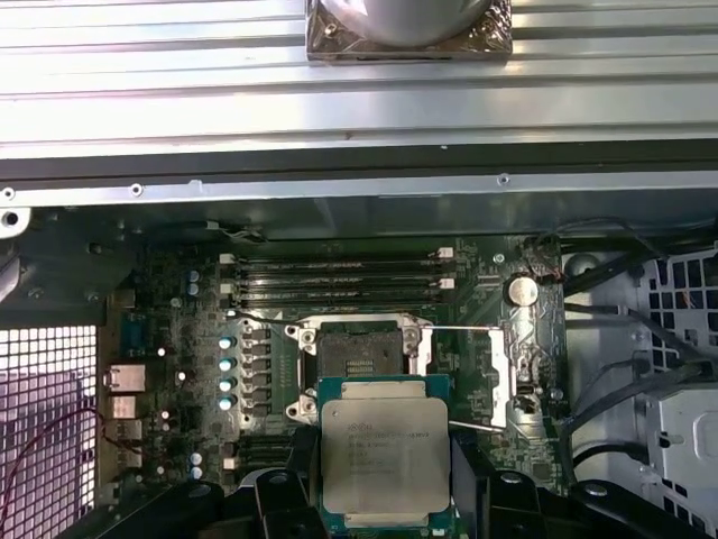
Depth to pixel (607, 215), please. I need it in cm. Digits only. 26.6
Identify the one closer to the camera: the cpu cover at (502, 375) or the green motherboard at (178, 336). cpu cover
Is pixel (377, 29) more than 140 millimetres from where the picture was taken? yes
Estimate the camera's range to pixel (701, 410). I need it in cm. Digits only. 22.3
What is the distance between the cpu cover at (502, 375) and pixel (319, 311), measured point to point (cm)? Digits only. 12.7
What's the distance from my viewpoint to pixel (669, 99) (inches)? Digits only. 13.4
